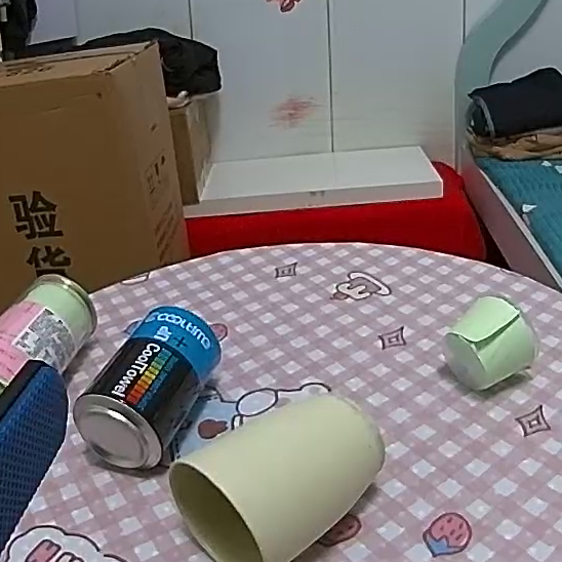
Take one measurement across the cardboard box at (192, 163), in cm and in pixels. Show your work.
Actual size ≈ 29.0 cm
Endpoints: (192, 95), (192, 203)
Size in the image = 203 - 95 = 108 px
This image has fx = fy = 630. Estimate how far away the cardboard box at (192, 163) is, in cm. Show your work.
Distance = focal length * actual size / size in the image = 630 * 29.0 / 108 = 169.2 cm
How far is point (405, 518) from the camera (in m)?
0.330
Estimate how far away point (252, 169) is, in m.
1.815
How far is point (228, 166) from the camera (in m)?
1.847
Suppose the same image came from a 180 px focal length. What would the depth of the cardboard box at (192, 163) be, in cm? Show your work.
Distance = focal length * actual size / size in the image = 180 * 29.0 / 108 = 48.3 cm
